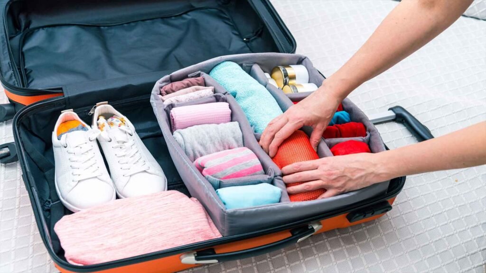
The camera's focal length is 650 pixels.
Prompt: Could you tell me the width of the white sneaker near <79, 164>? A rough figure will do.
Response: 0.1 meters

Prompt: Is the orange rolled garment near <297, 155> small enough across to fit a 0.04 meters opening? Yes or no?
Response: no

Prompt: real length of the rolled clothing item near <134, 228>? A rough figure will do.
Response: 0.3 meters

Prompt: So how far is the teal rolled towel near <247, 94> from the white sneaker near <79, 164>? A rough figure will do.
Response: 0.4 meters

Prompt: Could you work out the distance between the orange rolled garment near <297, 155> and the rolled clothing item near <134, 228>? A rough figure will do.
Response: 0.4 meters

